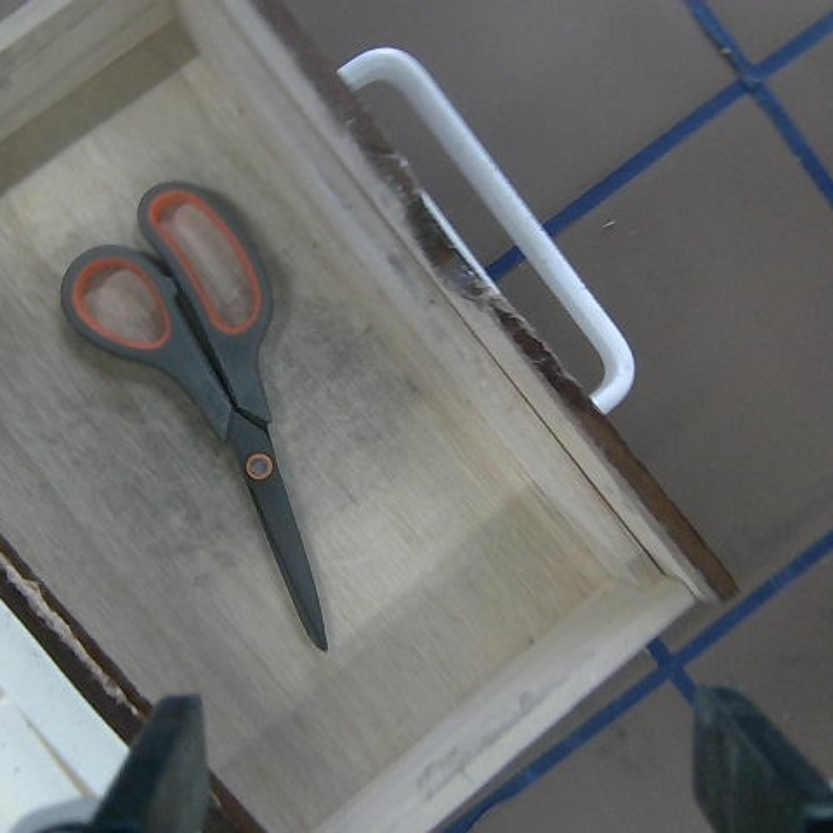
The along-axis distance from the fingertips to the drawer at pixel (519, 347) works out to 0.125m.
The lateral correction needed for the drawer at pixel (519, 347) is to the right.
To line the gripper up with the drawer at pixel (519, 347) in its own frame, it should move 0.034m to the right and 0.070m up.
